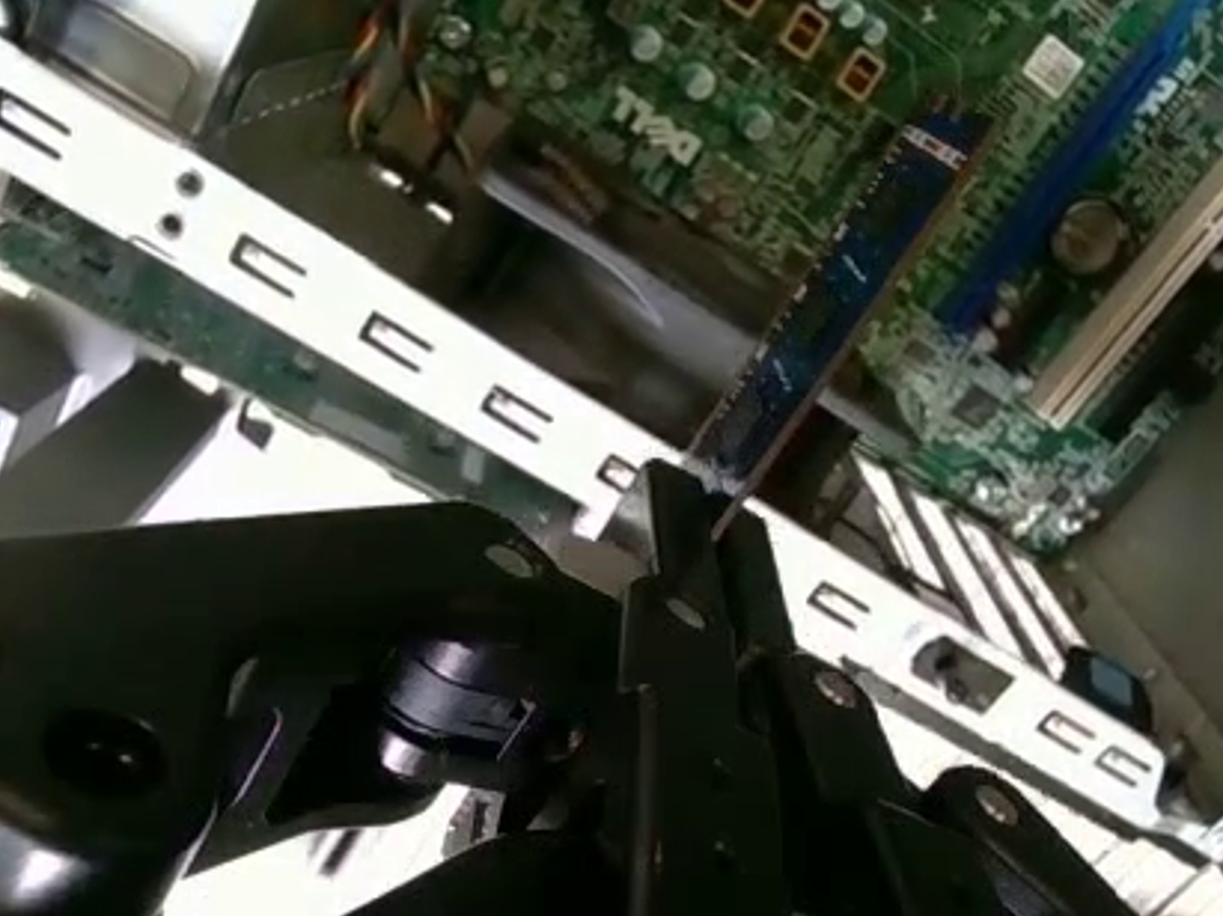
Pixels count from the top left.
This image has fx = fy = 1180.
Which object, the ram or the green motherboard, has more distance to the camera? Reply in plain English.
Of the ram and the green motherboard, the one with the larger depth is the green motherboard.

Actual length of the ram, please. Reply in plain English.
The span of the ram along its longest direction is 53mm.

